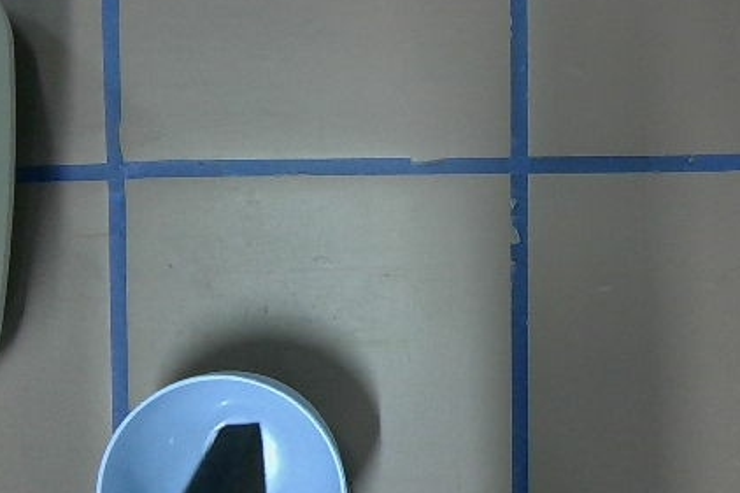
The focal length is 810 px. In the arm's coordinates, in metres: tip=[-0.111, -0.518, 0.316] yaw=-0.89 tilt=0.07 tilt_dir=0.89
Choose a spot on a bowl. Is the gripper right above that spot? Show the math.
Bowl: at (151, 457)
Where the gripper would land: (472, 220)
Offset right in the picture ≈ -0.186 m
Offset up in the picture ≈ -0.133 m
Picture right, in the arm's axes = (cos(yaw), sin(yaw)) = (cos(-0.89), sin(-0.89)) = (0.629, -0.777)
Picture up, in the arm's axes = (-sin(yaw), cos(yaw)) = (0.777, 0.629)
Move = offset right · picture right + offset up · picture up = -0.186 · (0.629, -0.777) + (-0.133) · (0.777, 0.629) = (-0.220, 0.061) m
New position = tip + move = (-0.111, -0.518) + (-0.220, 0.061) = (-0.331, -0.457) m
Length of the move = √((-0.220)² + 0.061²) = 0.228 m
Lined up (within 0.02 m)? 0.228 ≥ 0.02, so no
